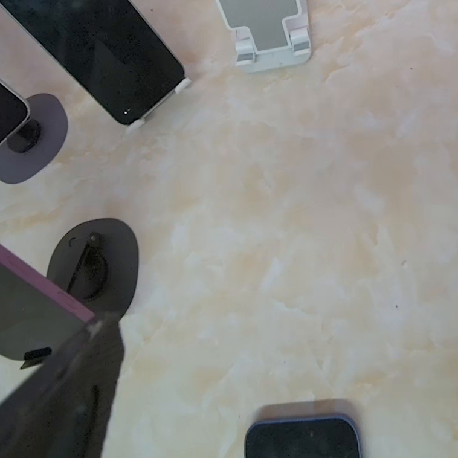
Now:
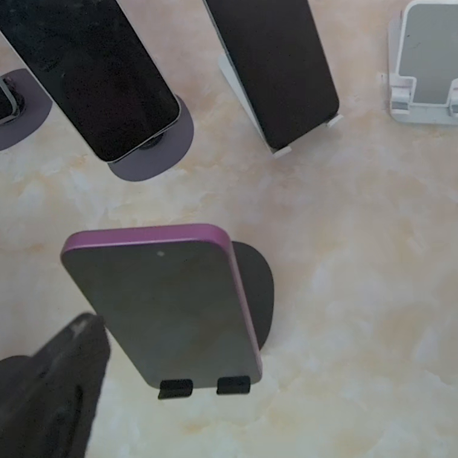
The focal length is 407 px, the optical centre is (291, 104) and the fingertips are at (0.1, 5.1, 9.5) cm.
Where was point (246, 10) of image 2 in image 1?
[44, 0]
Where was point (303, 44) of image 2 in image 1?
[120, 20]
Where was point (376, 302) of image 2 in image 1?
[229, 246]
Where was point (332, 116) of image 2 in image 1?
[178, 82]
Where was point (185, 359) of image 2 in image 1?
[33, 331]
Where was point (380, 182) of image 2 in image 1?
[234, 134]
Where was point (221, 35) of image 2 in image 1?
[27, 29]
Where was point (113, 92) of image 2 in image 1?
out of view
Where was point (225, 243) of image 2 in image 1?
out of view
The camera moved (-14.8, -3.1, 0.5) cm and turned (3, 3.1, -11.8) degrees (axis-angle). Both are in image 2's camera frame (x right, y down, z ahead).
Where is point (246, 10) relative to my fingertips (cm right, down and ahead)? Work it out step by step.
Match in image 1: (44, 0)
Lens distortion: small
With the camera's turn undone = (44, 0) rotated by (-3, -3.1, 11.8) degrees = (42, -32)
Shift in x = 42 - 246 = -204 px
Pixels from centre = 42 - 291 = -249 px
Depth = (focal length · move right - pixels from centre · move ahead) / shift = (407 · (-14.8) - (-249) · 0.5) / (-204) = (-6023.6 - (-124.5)) / (-204) = -5899.1 / (-204) = 28.9 cm
Right of the camera ≈ -3.2 cm
Down from the camera ≈ -6.2 cm
From the fingertips = (right, down, depth) - fingertips = (-3.2, -6.2, 28.9) - (0.1, 5.1, 9.5) = (-3.3, -11.3, 19.4) cm
If I closed now, would that point be between the fingertips? no
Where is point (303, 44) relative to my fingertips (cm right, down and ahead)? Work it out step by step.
Match in image 1: (120, 20)
Lens distortion: small
With the camera's turn undone = (120, 20) rotated by (-3, -3.1, 11.8) degrees = (115, 4)
Shift in x = 115 - 303 = -188 px
Pixels from centre = 115 - 291 = -176 px
Depth = (focal length · move right - pixels from centre · move ahead) / shift = (407 · (-14.8) - (-176) · 0.5) / (-188) = (-6023.6 - (-88)) / (-188) = -5935.6 / (-188) = 31.6 cm
Right of the camera ≈ 0.9 cm
Down from the camera ≈ -4.3 cm
From the fingertips = (right, down, depth) - fingertips = (0.9, -4.3, 31.6) - (0.1, 5.1, 9.5) = (0.8, -9.4, 22.1) cm
If I closed now, would that point be between the fingertips? no
